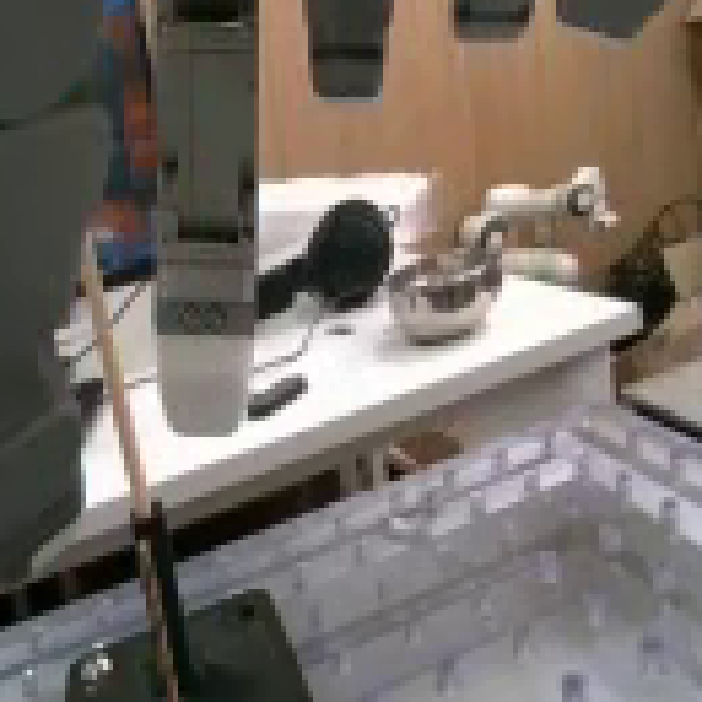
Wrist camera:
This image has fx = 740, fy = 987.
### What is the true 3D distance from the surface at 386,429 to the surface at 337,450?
44 mm.

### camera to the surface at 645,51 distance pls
3098 mm.

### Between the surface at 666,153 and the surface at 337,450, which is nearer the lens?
The surface at 337,450.

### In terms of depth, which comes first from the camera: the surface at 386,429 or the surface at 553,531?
The surface at 553,531.

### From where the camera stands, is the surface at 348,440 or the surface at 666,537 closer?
The surface at 666,537.

